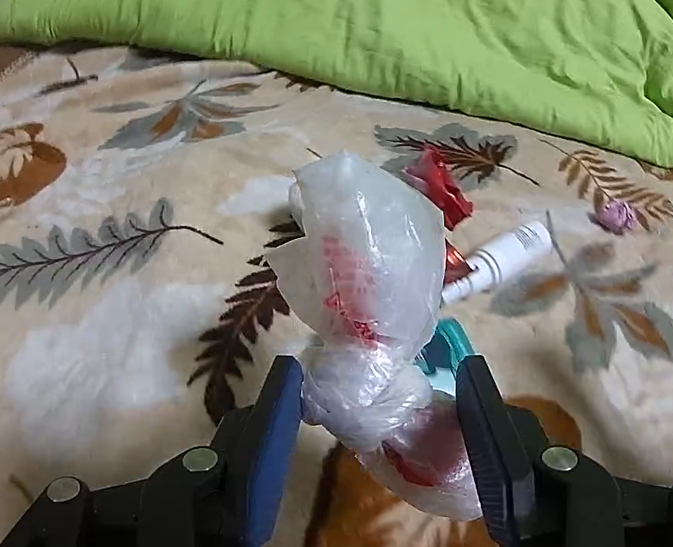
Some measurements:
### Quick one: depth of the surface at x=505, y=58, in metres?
0.502 m.

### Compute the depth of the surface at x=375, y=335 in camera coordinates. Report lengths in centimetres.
Depth: 11.3 cm.

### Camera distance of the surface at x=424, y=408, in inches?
Around 4.4 in.

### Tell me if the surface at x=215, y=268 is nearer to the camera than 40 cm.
Yes.

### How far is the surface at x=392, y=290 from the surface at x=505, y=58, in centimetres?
Close to 50.8 cm.

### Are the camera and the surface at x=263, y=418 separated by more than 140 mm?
No.

